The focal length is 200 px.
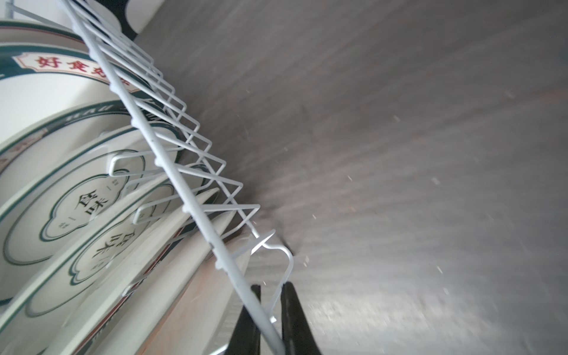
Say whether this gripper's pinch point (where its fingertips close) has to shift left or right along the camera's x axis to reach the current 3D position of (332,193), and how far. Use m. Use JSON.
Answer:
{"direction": "right", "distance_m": 0.047}

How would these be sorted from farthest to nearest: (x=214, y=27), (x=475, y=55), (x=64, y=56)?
1. (x=214, y=27)
2. (x=64, y=56)
3. (x=475, y=55)

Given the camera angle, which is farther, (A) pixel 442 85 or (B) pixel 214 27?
(B) pixel 214 27

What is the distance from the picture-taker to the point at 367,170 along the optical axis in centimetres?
14.9

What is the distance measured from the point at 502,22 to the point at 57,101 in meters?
0.31

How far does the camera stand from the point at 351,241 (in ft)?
0.53

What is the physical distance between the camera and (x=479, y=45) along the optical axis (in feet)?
0.37

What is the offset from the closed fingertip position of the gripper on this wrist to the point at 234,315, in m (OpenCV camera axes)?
(-0.048, 0.101, 0.142)

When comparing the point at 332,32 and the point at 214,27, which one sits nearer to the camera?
the point at 332,32

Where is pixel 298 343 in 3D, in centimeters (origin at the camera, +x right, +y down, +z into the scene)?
(0.7, 4.6, 6.0)

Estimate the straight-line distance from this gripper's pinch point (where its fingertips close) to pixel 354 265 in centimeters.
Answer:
9.4

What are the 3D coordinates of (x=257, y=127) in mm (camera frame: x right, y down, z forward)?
(-16, -46, 191)

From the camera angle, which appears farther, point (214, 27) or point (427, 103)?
point (214, 27)

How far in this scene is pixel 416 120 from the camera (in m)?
0.13

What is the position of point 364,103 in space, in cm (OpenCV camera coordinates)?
(6.6, -5.1, 14.5)

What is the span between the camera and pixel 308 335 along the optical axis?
63mm

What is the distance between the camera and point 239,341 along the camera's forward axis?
6.1 centimetres

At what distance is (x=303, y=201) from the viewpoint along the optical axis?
0.581 ft

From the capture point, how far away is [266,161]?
19.1 cm

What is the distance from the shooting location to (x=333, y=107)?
15.5cm

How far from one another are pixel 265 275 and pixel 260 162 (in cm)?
11.0

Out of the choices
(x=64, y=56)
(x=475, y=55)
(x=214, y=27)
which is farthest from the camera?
(x=214, y=27)

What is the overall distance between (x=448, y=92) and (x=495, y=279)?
4.37 inches

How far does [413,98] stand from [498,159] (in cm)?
5.7

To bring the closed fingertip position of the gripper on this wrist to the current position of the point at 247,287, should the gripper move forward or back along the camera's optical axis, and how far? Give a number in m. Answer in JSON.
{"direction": "back", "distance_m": 0.024}

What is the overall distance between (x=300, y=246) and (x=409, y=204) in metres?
0.09

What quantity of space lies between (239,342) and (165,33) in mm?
300
